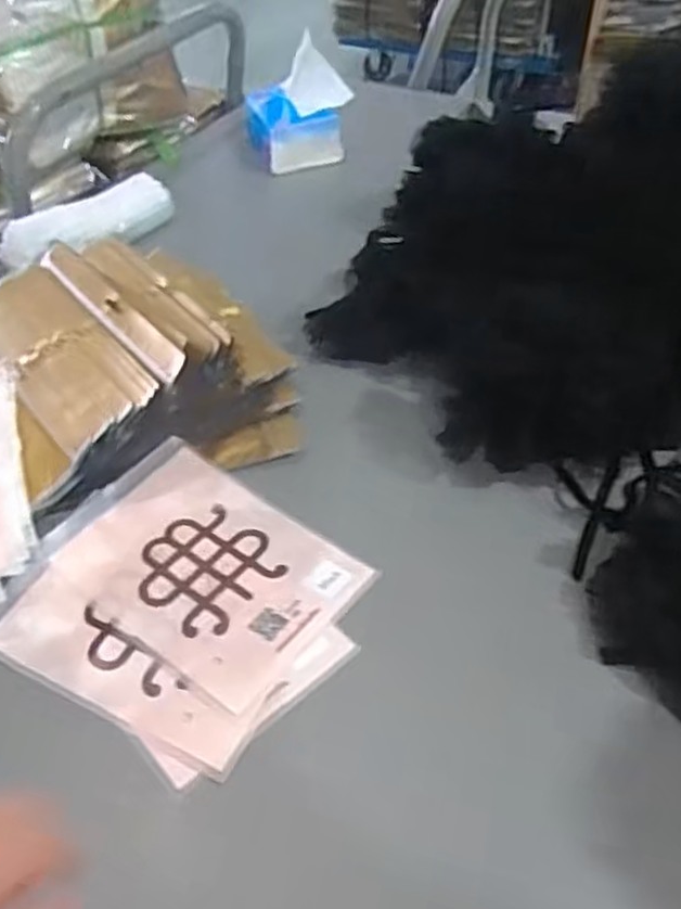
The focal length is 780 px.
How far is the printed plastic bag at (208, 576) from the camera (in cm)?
60.2
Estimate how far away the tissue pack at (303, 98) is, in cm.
106.5
